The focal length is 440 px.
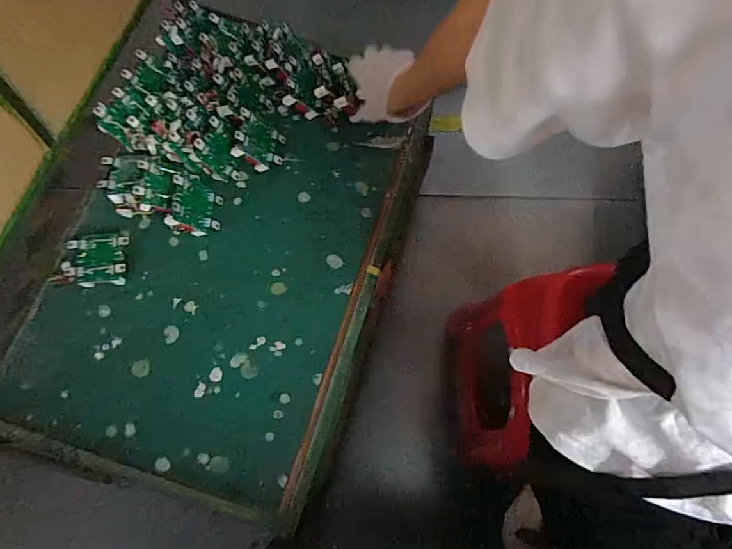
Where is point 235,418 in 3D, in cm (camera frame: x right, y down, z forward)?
(-20.6, 22.6, 69.6)

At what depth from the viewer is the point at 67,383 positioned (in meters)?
0.717

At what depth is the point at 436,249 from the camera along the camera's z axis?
3.857 feet

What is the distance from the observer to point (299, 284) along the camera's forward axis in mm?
752

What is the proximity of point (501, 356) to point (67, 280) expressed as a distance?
820 mm

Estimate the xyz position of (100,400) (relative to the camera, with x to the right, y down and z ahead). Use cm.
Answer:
(-42.7, 20.2, 70.9)

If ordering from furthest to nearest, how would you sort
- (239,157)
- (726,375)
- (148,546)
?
1. (239,157)
2. (148,546)
3. (726,375)

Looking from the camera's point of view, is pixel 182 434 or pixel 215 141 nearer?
pixel 182 434

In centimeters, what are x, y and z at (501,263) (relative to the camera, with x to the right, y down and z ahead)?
(35.4, -2.9, 115.0)

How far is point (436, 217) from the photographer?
46.72 inches

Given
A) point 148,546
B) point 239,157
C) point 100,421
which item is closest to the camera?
point 148,546

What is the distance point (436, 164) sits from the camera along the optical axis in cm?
117.1

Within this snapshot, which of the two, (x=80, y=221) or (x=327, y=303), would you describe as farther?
(x=80, y=221)

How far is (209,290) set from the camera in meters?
0.756

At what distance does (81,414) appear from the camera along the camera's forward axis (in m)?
0.705

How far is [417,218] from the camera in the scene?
1.184 metres

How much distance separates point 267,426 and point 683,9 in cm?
68.6

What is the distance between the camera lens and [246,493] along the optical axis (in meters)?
0.651

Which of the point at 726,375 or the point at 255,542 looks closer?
the point at 726,375

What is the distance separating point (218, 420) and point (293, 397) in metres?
0.121

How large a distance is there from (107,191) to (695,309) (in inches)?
33.41

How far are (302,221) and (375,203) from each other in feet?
0.447

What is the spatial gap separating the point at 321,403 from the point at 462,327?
380mm
